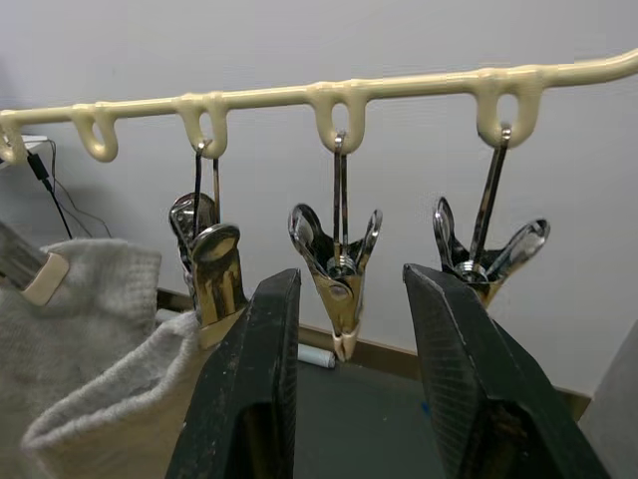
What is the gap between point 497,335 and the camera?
0.070 meters

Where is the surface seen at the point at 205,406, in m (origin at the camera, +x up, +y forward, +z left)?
(-0.027, 0.062, 0.018)

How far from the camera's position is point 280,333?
0.073m

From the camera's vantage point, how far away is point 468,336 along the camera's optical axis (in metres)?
0.069

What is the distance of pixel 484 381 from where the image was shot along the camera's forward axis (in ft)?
0.204

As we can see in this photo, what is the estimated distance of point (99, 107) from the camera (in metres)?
0.163

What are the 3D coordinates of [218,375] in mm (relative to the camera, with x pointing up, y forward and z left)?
(-23, 66, 17)

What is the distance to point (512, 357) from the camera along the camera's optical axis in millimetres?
66

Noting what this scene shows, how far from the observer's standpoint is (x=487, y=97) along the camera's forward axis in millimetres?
134

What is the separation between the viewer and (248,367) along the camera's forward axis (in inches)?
2.60

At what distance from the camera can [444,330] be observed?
0.253 feet
